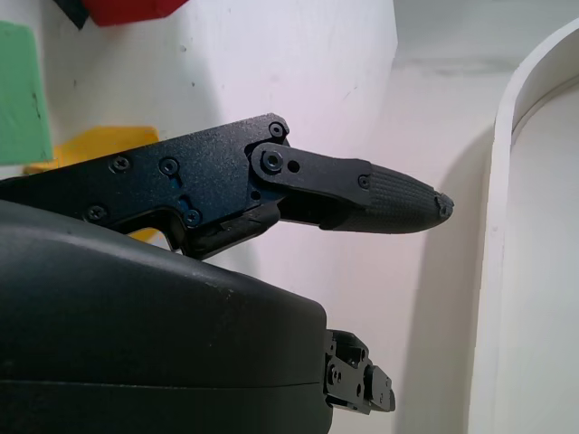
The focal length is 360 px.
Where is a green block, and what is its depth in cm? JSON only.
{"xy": [24, 135], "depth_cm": 12.8}
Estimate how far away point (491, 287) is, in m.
0.54
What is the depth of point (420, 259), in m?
0.67
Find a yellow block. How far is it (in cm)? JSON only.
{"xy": [101, 140], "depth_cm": 19.2}
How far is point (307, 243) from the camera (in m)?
0.54
